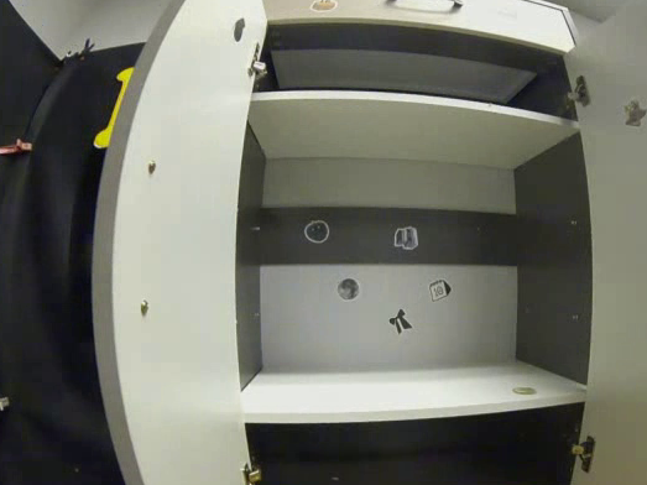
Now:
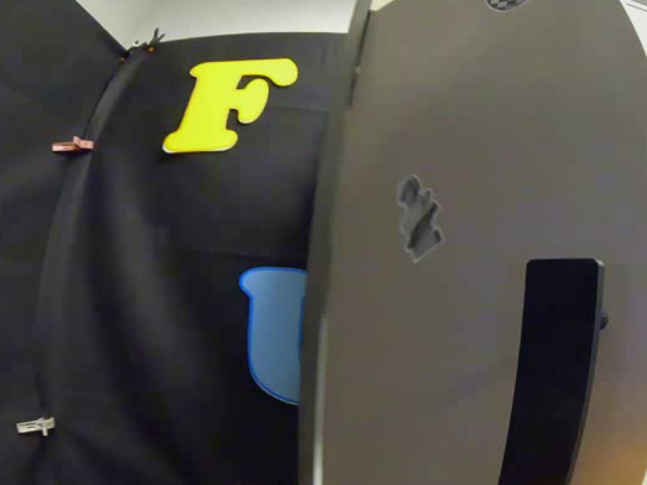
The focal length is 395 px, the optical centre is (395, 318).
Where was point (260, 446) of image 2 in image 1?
hidden
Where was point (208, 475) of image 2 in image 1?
hidden
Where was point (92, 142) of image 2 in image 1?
[31, 144]
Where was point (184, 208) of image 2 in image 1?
hidden
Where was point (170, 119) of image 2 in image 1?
[99, 119]
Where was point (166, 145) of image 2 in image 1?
[96, 142]
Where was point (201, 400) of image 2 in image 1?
hidden
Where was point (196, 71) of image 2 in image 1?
[121, 75]
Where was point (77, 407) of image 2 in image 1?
[26, 387]
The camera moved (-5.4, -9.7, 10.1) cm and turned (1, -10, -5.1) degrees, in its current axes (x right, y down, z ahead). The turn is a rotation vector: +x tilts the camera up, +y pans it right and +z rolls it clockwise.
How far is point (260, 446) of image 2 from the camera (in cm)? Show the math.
Match in image 1: hidden, so can't triangulate
Depth by eye ≈ 75.8 cm
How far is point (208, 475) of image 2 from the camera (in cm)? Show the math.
Match in image 1: hidden, so can't triangulate
Depth by eye ≈ 72.8 cm
